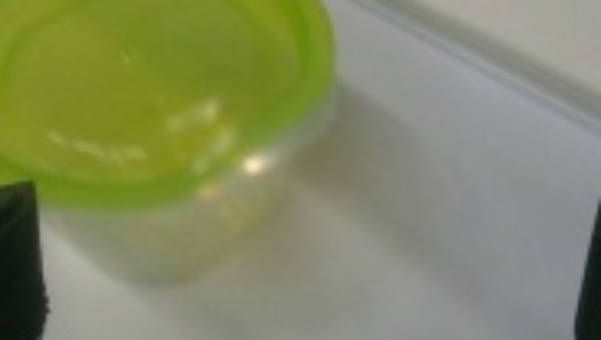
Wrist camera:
### Please tell me the depth of the spot at pixel (500, 70) as seen from the camera. Roughly is fine.
Somewhere near 26cm.

### Need the camera-distance difference: the spot at pixel (421, 4) minus the tub seen at (137, 87). Roughly is fine.
Depth difference is 8cm.

### how much further is the spot at pixel (526, 44) than the spot at pixel (308, 269) from the cam
Roughly is fine.
The gap is 4cm.

### What is the depth value of the spot at pixel (572, 183)? Roughly is fine.
The depth is 23cm.

### The spot at pixel (345, 113) — depth? Roughly is fine.
The depth is 25cm.

### For this image, determine the depth of the spot at pixel (434, 74). Roughly is fine.
About 27cm.

### how far is it the spot at pixel (500, 70) to the tub seen at (137, 87)
Roughly is fine.
I get 14cm.

